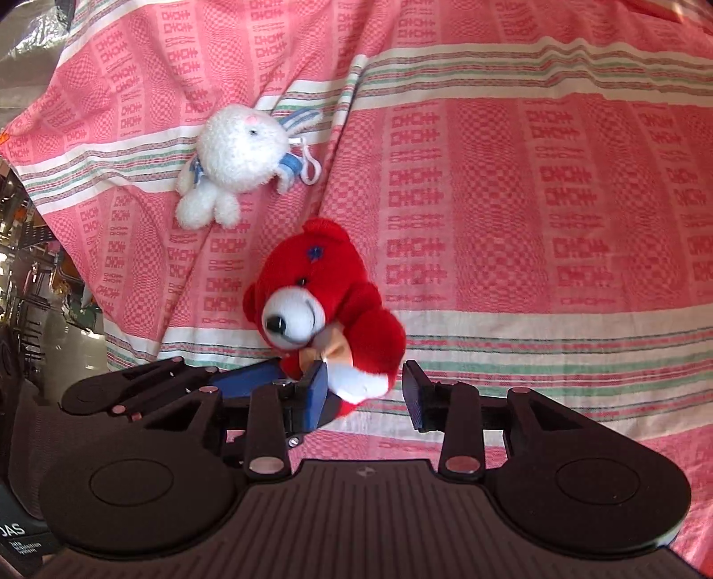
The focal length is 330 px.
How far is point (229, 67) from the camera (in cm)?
29.5
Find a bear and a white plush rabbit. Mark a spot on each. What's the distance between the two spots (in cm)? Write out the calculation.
Bear: at (313, 302), depth ~ 15.9 cm
White plush rabbit: at (243, 145), depth ~ 22.8 cm
Gap in the image plane ~ 13.5 cm
Depth gap = 22.8 - 15.9 = 6.9 cm
Distance = sqrt(gap in the image plane**2 + depth gap**2) = sqrt(13.5**2 + 6.9**2) = 15.2 cm
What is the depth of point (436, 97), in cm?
23.9
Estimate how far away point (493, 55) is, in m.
0.231
